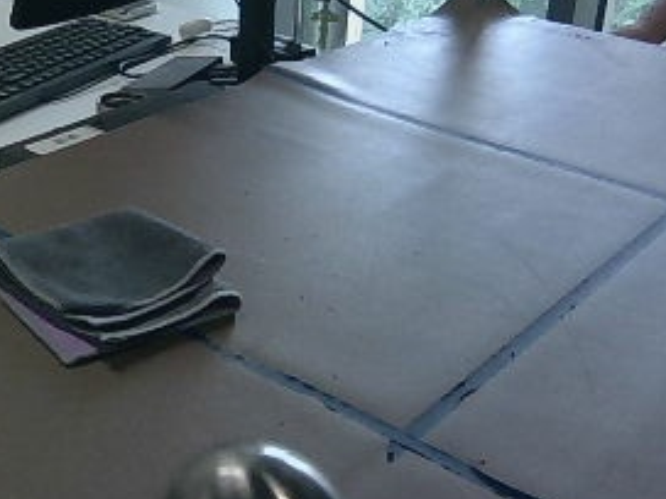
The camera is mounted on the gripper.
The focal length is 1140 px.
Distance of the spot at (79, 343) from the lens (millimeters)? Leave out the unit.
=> 629
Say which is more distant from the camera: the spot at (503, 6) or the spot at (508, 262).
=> spot at (503, 6)
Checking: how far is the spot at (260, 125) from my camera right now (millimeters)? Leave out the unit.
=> 977
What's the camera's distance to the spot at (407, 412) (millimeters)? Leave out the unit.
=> 616
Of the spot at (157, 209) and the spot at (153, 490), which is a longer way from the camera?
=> spot at (157, 209)
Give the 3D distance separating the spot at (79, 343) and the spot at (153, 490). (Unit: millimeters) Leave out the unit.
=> 125
